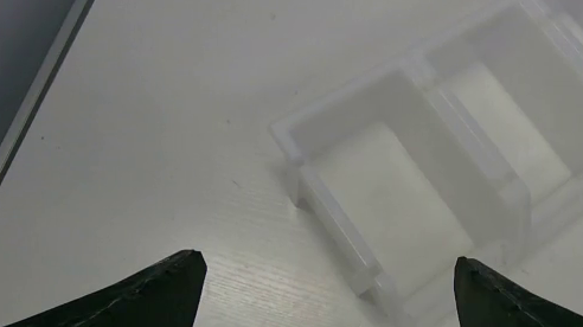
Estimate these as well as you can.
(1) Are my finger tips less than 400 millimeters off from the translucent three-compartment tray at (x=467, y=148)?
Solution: yes
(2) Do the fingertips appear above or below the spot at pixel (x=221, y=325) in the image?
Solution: above
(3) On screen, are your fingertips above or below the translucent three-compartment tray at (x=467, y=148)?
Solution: below
